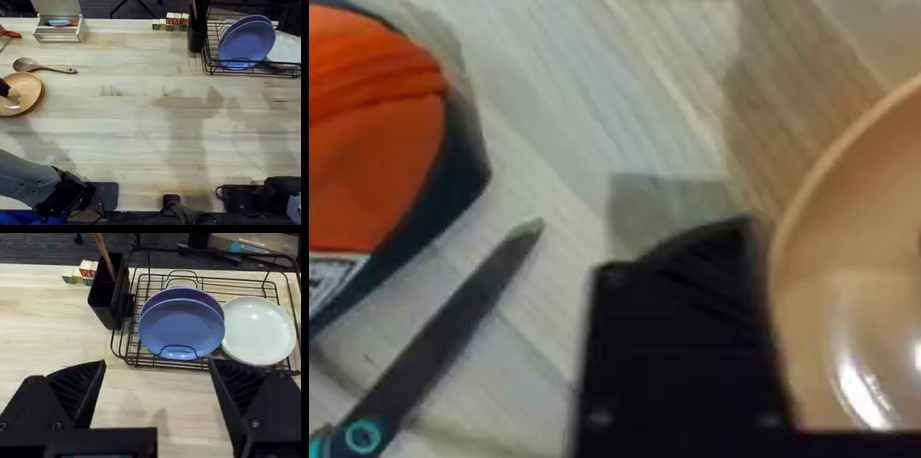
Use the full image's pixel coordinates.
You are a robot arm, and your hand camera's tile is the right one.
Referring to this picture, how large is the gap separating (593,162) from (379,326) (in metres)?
0.09

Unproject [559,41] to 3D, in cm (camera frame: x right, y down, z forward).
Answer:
(-1.7, -5.8, 20.9)

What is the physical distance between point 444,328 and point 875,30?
16.6 centimetres

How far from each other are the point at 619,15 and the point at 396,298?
4.64 inches

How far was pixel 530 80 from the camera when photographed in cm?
21.2

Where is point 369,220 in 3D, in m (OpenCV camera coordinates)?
(-0.064, -0.002, 0.186)

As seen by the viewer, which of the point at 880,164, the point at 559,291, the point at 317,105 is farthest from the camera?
the point at 559,291

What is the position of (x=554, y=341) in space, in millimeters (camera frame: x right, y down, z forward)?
(-20, 38, 233)

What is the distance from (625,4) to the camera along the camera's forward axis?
20.3cm

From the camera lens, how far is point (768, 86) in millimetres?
204

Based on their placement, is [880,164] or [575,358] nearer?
[880,164]

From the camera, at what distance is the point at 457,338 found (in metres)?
0.23

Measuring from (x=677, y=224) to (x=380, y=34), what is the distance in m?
0.10

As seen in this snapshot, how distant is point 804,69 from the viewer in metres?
0.20

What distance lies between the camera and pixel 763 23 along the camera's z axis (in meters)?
0.20

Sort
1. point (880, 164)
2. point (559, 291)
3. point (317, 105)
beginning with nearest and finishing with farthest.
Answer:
point (317, 105), point (880, 164), point (559, 291)

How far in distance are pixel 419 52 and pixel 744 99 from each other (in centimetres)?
9.4

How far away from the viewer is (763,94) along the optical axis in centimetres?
20.4

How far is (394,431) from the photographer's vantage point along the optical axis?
0.24 meters

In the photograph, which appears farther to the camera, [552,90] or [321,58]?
[552,90]

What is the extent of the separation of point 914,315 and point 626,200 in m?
0.10

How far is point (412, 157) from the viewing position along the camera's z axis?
18.2cm

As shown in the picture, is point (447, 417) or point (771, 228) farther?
point (447, 417)
